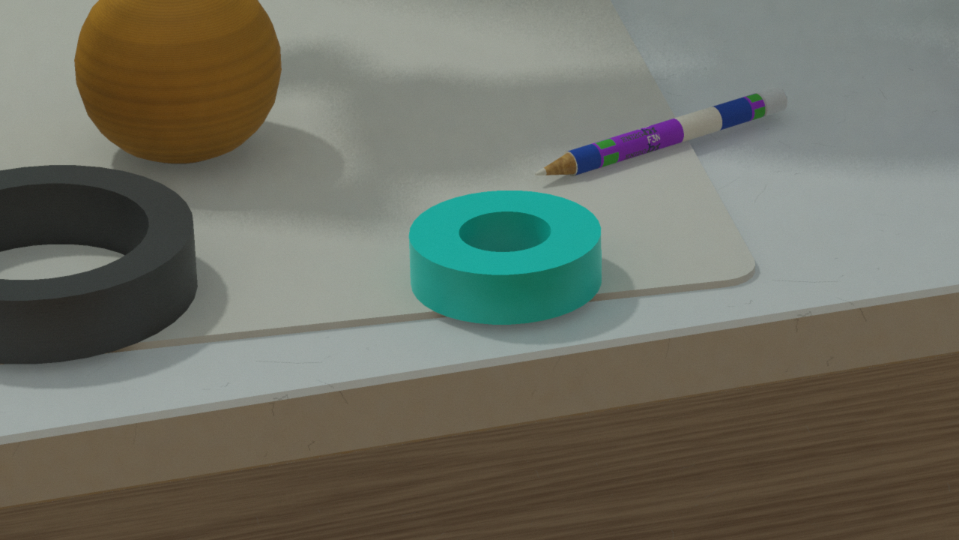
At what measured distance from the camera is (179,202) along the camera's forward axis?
4.440 feet

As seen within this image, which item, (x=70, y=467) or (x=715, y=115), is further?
(x=715, y=115)

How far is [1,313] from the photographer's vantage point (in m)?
1.29

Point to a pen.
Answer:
(667,133)

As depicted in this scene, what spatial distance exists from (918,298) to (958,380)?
3.997 feet

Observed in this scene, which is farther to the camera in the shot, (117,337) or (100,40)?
(100,40)

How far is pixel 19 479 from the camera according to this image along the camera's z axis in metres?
1.27

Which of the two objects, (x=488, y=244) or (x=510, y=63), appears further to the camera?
(x=510, y=63)

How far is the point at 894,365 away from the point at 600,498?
26.0 centimetres

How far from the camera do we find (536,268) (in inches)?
51.61

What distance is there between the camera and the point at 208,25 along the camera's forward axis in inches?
55.15

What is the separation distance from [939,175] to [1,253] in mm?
343

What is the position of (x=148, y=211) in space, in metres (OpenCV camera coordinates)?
(-0.115, -0.021, 1.348)

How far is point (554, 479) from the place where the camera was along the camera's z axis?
2439 mm

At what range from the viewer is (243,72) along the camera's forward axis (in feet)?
4.61

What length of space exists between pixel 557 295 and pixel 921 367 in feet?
4.17

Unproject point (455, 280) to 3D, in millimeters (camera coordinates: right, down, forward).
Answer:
(-8, 3, 1314)

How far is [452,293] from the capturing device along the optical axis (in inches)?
51.85
